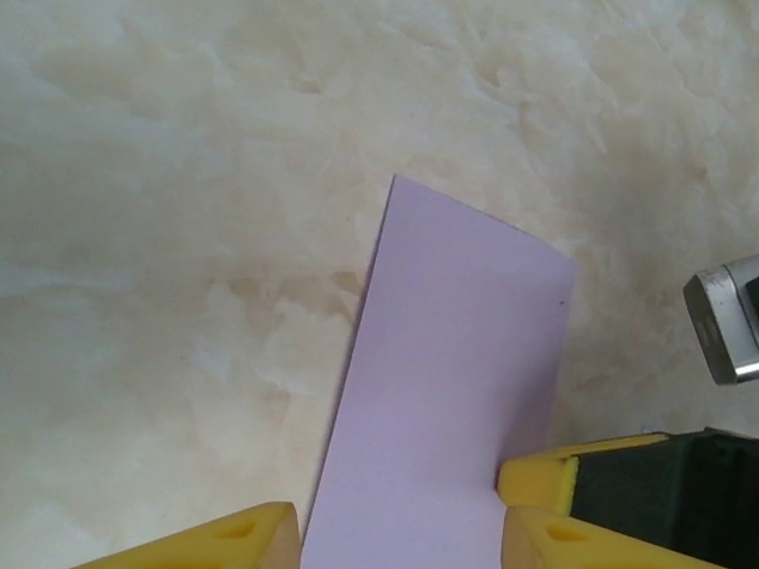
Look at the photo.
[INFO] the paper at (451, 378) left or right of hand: right
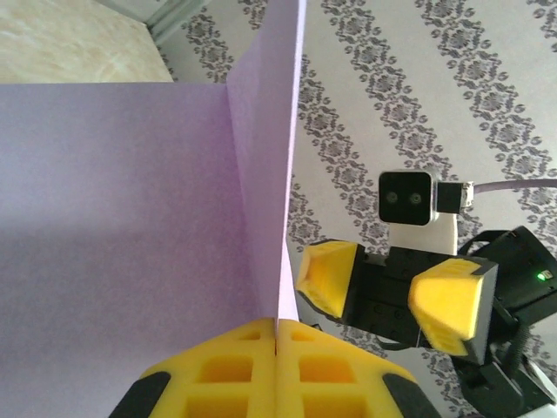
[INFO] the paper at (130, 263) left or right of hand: left
